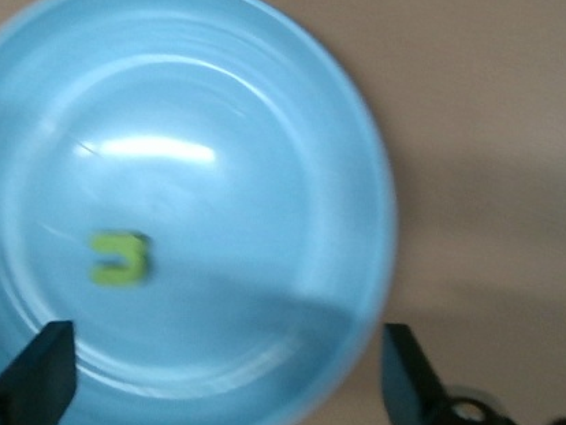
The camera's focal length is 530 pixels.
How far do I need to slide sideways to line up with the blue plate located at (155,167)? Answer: 4 cm to the left to line up with the blue plate located at (155,167).
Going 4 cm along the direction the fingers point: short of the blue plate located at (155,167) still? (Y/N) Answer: Y
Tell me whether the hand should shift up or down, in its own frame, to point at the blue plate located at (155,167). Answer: For pointing at the blue plate located at (155,167), the required vertical shift in the gripper's own frame is up.
